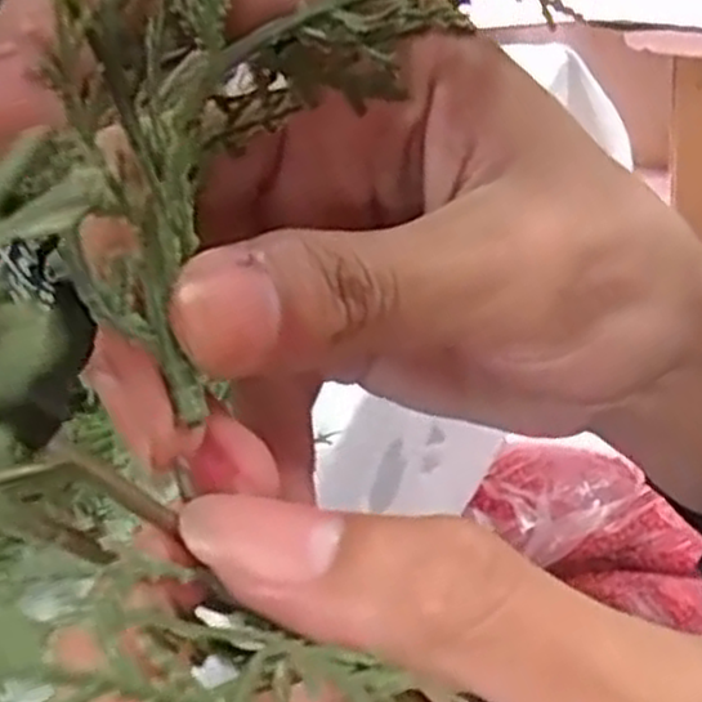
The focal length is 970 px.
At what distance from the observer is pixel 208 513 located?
120mm

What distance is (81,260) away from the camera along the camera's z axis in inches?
4.92

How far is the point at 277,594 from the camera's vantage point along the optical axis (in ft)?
0.374

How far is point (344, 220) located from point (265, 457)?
5.8 cm

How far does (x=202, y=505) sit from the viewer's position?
121 millimetres

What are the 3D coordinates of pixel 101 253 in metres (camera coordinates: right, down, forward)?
(-0.031, -0.012, 0.128)

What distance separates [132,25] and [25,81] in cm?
1.9

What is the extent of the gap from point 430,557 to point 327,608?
1.3 cm

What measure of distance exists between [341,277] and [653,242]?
0.061 meters

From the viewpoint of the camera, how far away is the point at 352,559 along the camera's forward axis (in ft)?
0.378

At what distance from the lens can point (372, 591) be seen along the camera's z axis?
0.365 ft

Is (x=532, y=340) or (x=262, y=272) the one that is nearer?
(x=262, y=272)

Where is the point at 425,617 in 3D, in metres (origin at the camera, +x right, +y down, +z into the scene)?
(0.008, 0.030, 0.108)

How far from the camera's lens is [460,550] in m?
0.112

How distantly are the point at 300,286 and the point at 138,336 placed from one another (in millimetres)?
24

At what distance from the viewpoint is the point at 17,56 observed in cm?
11.5

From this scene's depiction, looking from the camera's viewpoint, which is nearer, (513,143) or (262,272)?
(262,272)

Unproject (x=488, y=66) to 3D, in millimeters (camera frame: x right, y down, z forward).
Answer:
(23, -47, 160)

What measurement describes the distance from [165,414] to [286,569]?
2.5 cm

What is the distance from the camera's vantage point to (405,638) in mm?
109
